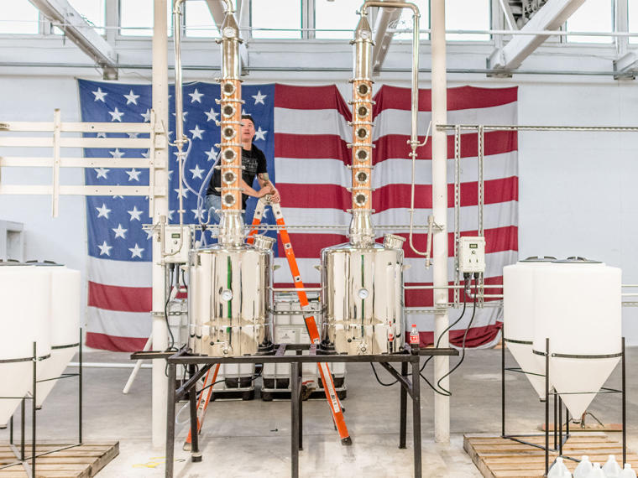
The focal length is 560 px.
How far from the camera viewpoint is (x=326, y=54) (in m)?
7.54

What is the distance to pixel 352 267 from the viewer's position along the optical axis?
3020mm

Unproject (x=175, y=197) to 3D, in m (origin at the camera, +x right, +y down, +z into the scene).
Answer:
(-1.66, -0.48, 6.46)

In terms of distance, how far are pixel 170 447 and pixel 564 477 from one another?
1963mm

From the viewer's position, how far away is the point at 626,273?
7.59 meters

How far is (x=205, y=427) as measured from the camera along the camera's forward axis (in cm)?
411

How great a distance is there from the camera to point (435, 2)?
3.85 meters

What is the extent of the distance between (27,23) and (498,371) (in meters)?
7.29

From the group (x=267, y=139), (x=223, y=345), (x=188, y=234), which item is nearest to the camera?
(x=223, y=345)

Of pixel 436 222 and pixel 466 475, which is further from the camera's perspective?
pixel 436 222

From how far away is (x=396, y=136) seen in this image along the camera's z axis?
6.93 meters

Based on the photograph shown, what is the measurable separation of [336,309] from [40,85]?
6.11 metres

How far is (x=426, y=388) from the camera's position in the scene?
527 centimetres

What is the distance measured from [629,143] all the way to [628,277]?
1.81 metres

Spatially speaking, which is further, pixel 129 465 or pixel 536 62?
pixel 536 62

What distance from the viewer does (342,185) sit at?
6863 mm

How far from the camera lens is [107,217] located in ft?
22.0

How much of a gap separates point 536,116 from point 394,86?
212 cm

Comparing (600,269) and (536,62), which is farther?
(536,62)

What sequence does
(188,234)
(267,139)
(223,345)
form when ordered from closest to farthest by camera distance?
1. (223,345)
2. (188,234)
3. (267,139)

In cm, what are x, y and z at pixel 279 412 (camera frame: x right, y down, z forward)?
(-31, 139, 447)

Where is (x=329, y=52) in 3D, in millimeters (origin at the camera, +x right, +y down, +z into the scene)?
(142, -2522, 7527)

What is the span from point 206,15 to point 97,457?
20.0 ft
